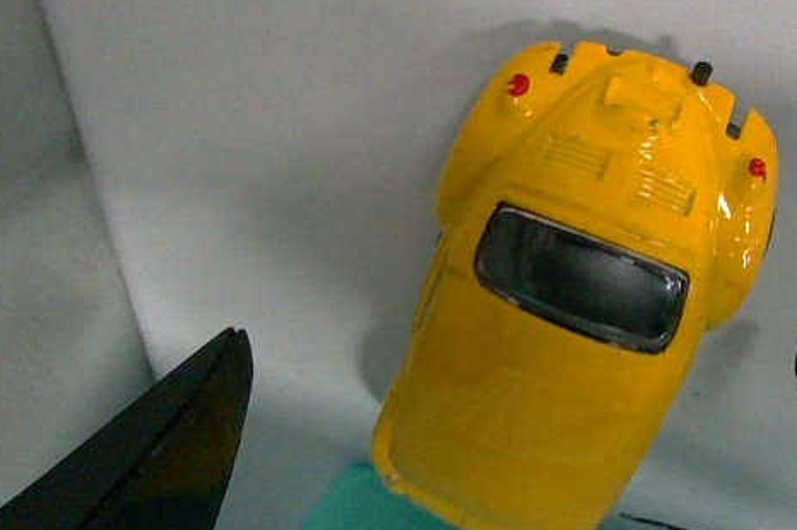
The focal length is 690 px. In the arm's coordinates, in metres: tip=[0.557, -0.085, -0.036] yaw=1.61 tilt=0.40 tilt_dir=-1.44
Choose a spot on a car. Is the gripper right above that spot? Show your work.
Car: pixel (582, 317)
Going straight down, the gripper lands at: (512, 332)
Error right in the picture ≈ 0.011 m
Error up in the picture ≈ 0.014 m
Picture right, in the arm's axes = (cos(yaw), sin(yaw)) = (cos(1.61), sin(1.61)) = (-0.039, 0.999)
Picture up, in the arm's axes = (-sin(yaw), cos(yaw)) = (-0.999, -0.039)
Move = error right × picture right + error up × picture up = 0.011 × (-0.039, 0.999) + 0.014 × (-0.999, -0.039) = (-0.014, 0.010) m
Goal = tip + move = (0.557, -0.085) + (-0.014, 0.010) = (0.543, -0.075) m
Distance to move = √((-0.014)² + 0.010²) = 0.017 m
Lined up (within 0.02 m)? 0.017 < 0.02, so yes
